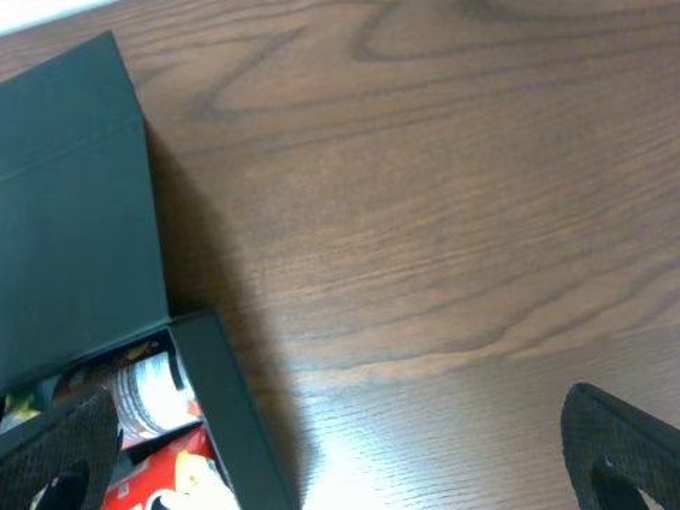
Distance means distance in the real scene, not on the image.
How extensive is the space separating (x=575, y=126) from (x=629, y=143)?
0.04 m

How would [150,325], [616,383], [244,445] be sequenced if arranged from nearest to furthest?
[150,325], [244,445], [616,383]

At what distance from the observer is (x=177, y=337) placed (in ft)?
0.95

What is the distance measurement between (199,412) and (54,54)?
1.047 ft

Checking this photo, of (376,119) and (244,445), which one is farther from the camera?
(376,119)

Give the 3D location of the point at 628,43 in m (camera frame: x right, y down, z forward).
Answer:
(0.214, -0.157, 0.340)

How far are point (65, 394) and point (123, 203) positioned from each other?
0.14 metres

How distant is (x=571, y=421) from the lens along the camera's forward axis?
90 mm

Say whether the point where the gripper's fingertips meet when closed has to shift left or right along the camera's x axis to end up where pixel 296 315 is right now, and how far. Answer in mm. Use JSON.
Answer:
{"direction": "left", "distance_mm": 32}

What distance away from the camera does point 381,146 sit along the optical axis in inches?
13.99

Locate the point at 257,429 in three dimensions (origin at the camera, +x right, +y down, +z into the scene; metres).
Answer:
(-0.063, 0.133, 0.347)

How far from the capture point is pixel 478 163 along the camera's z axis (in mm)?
349

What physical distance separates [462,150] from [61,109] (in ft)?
1.08

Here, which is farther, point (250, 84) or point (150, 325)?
point (250, 84)

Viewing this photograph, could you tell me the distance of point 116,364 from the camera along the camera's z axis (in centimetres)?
30.7

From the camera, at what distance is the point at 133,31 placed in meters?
0.37

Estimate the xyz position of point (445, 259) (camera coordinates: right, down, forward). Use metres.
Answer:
(0.080, 0.004, 0.351)

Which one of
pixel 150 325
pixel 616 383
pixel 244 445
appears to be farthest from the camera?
pixel 616 383

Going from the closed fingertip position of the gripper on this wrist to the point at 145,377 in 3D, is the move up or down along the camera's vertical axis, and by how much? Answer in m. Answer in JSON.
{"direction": "down", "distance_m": 0.045}

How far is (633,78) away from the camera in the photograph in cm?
34.0

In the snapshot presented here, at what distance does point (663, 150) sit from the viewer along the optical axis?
0.34 meters

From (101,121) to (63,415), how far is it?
0.36 metres

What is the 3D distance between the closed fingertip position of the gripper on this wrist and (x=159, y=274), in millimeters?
233

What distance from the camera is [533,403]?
346 millimetres

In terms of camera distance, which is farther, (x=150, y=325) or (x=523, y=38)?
(x=523, y=38)

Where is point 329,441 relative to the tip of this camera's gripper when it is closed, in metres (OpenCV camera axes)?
(-0.007, 0.111, 0.264)

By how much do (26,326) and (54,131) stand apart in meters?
0.17
